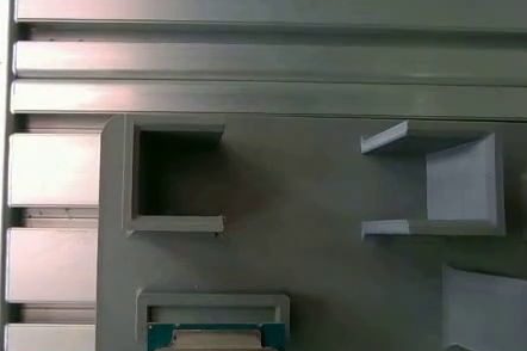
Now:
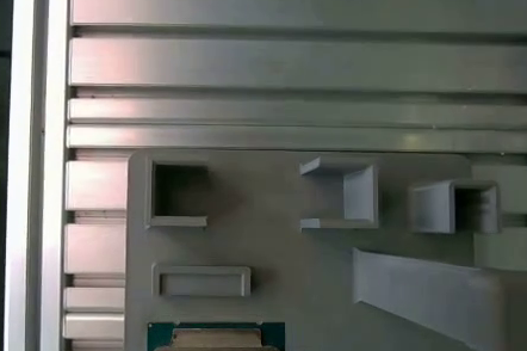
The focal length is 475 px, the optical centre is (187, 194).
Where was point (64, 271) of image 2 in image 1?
[6, 299]
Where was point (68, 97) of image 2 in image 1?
[14, 39]
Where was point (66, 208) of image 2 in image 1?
[9, 204]
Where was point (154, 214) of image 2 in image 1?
[140, 212]
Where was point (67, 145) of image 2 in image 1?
[11, 109]
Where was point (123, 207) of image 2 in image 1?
[94, 202]
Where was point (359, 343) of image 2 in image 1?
out of view
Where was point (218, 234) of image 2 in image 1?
[238, 244]
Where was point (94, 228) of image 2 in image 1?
[52, 234]
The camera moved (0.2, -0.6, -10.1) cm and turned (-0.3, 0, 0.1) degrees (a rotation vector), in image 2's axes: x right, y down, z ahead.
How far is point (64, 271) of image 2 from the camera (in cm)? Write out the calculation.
Same point in image 1: (6, 299)
Lens distortion: small
Without the rotation = (6, 299) rotated by (0.3, 0, -0.1) degrees = (6, 297)
Shift in x = 6 − 64 = -58 px
Pixels from centre = 6 − 187 = -181 px
Depth = (focal length × move right − pixels from centre × move ahead) ÷ shift = (475 × 0.2 − (-181) × (-10.1)) ÷ (-58) = (95 − 1828.1) ÷ (-58) = -1733.1 ÷ (-58) = 29.9 cm
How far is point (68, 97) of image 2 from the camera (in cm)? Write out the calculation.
Same point in image 1: (14, 39)
Lens distortion: small
Without the rotation = (14, 39) rotated by (0.3, 0, -0.1) degrees = (13, 37)
Shift in y = 37 − 97 = -60 px
Pixels from centre = 37 − 194 = -157 px
Depth = (focal length × move down − pixels from centre × move ahead) ÷ shift = (475 × (-0.6) − (-157) × (-10.1)) ÷ (-60) = (-285 − 1585.7) ÷ (-60) = -1870.7 ÷ (-60) = 31.2 cm
